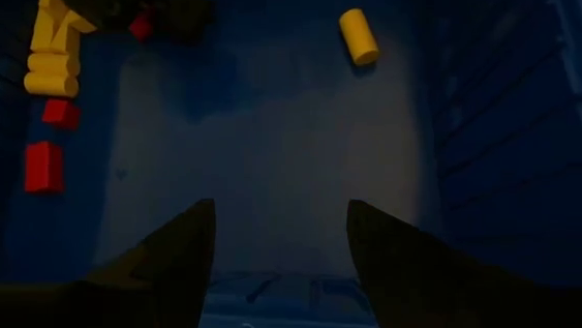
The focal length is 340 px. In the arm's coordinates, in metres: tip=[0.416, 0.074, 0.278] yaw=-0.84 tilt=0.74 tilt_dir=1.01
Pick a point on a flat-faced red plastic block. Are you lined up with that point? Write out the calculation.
Flat-faced red plastic block: at (43, 161)
Where the gripper would land, going straight down: (325, 258)
Error right in the image: about -0.323 m
Error up in the image: about 0.112 m
Image right, in the arm's axes = (cos(yaw), sin(yaw)) = (cos(-0.84), sin(-0.84)) = (0.667, -0.745)
Image up, in the arm's axes = (-sin(yaw), cos(yaw)) = (0.745, 0.667)
Move = error right * image right + error up * image up = -0.323 * (0.667, -0.745) + 0.112 * (0.745, 0.667) = (-0.132, 0.315) m
Goal = tip + move = (0.416, 0.074) + (-0.132, 0.315) = (0.284, 0.389) m
Length of the move = sqrt((-0.132)^2 + 0.315^2) = 0.342 m
Lined up (within 0.02 m)? 0.342 >= 0.02, so no
